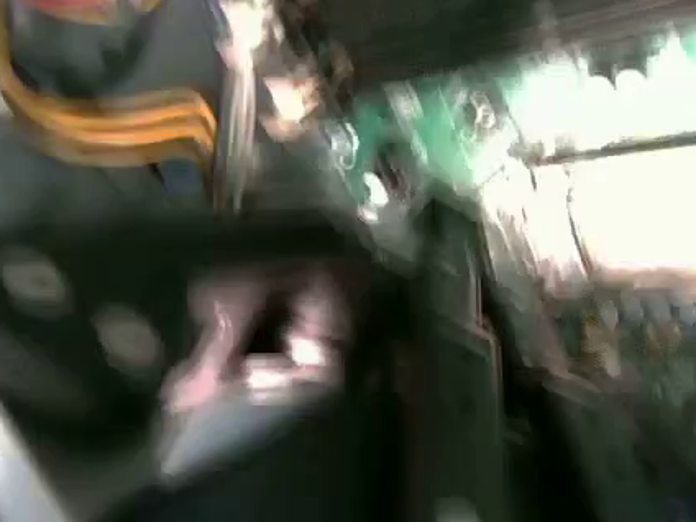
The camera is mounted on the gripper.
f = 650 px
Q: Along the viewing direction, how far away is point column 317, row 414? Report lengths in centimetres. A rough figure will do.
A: 8 centimetres
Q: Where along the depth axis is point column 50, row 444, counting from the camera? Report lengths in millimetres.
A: 73 millimetres
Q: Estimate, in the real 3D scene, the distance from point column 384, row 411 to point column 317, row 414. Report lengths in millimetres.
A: 10 millimetres
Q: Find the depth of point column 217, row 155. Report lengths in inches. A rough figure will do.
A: 8 inches
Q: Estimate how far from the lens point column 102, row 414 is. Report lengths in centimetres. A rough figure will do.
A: 7 centimetres
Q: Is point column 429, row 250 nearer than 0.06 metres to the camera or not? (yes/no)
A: no
